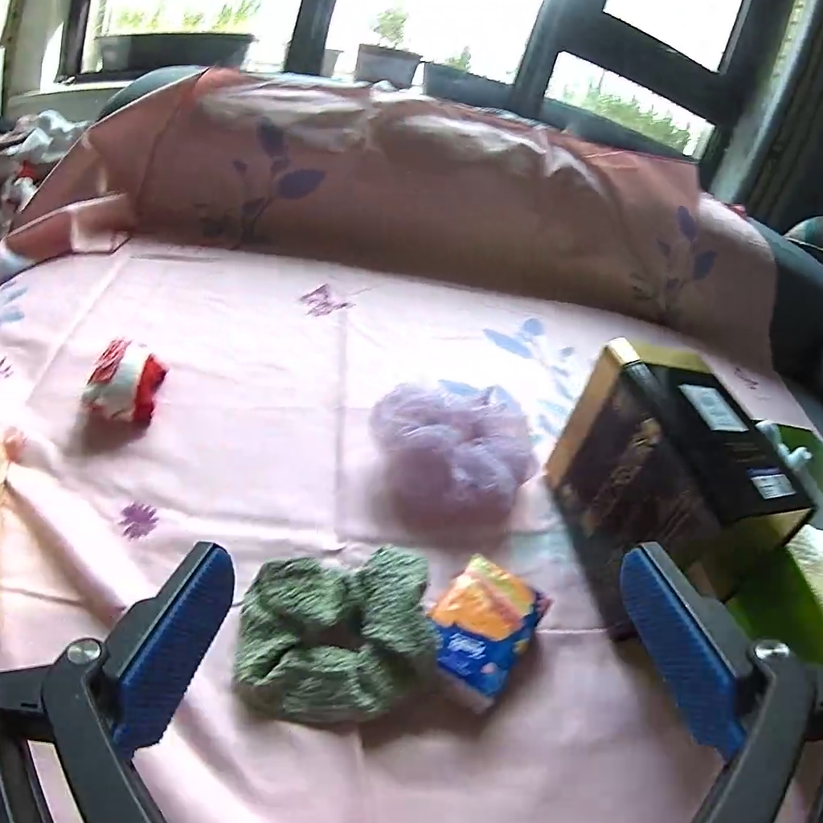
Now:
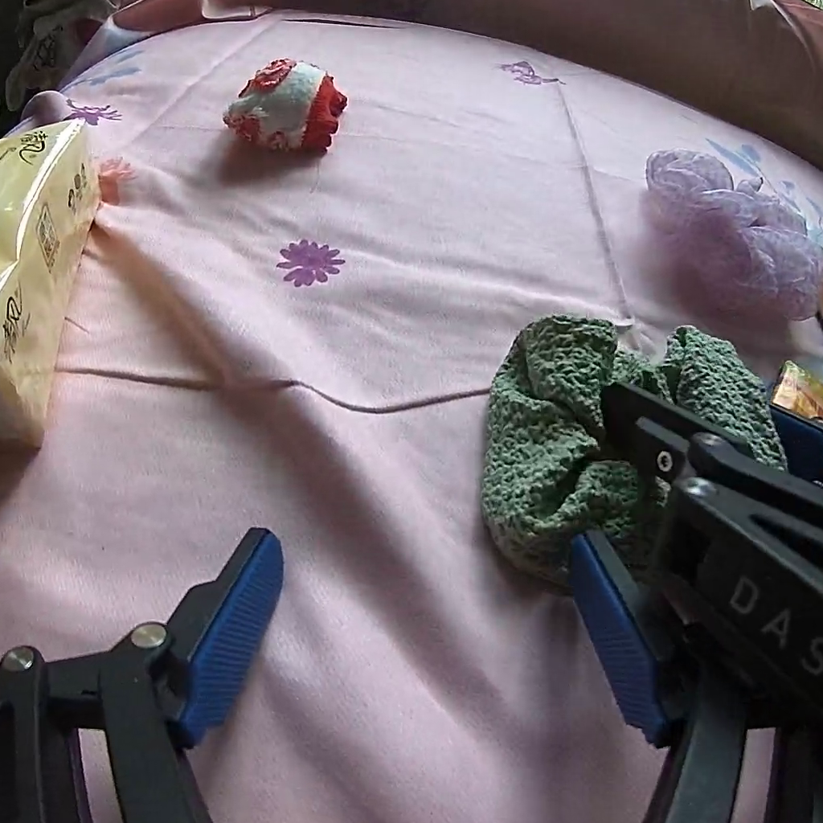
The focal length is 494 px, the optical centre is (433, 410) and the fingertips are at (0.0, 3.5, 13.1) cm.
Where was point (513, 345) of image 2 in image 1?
[256, 577]
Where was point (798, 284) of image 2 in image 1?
[493, 489]
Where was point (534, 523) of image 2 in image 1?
[253, 682]
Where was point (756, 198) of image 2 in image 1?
[472, 414]
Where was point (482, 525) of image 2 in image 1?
[235, 684]
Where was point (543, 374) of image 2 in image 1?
[268, 597]
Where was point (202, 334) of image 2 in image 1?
[77, 572]
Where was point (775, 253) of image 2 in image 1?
[471, 468]
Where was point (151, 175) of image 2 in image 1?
[38, 443]
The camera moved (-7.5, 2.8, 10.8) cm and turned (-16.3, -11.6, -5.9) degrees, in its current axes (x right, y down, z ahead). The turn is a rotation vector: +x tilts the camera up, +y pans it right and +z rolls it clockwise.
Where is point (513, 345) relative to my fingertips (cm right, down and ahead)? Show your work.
Same point in image 1: (256, 577)
Lens distortion: too large to triangulate
Depth ≈ 15.6 cm
Right of the camera = (x - centre x) · depth / focal length = (513 - 433) · 15.6 / 494 = 2.5 cm
Down from the camera = (y - centre y) · depth / focal length = (345 - 410) · 15.6 / 494 = -2.1 cm
Offset = (right, down, depth) - fingertips = (2.5, -2.1, 15.6) - (0.0, 3.5, 13.1) = (2.5, -5.6, 2.5) cm
Would the fingertips close on that exact spot? no
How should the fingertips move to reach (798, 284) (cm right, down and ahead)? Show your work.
Same point in image 1: (493, 489)
Lens distortion: too large to triangulate
Depth ≈ 17.7 cm
Right of the camera ≈ 16.9 cm
Down from the camera ≈ -5.8 cm
Offset = (right, down, depth) - fingertips = (16.9, -5.8, 17.7) - (0.0, 3.5, 13.1) = (16.9, -9.3, 4.6) cm
Would the fingertips close on that exact spot? no
